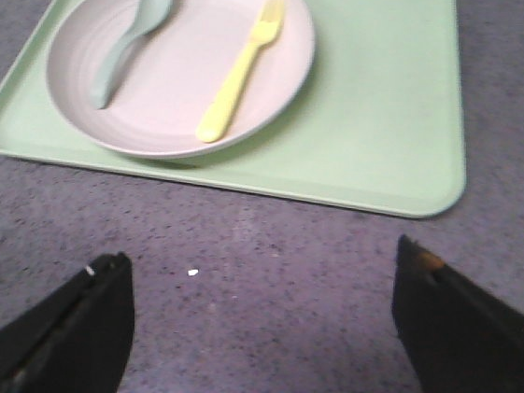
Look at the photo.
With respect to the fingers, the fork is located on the left.
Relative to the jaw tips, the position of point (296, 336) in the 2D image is lower.
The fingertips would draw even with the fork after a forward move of 24 cm.
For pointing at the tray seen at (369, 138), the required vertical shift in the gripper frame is down.
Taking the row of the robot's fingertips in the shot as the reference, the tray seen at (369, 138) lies above it.
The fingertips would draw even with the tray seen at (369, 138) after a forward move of 23 cm.
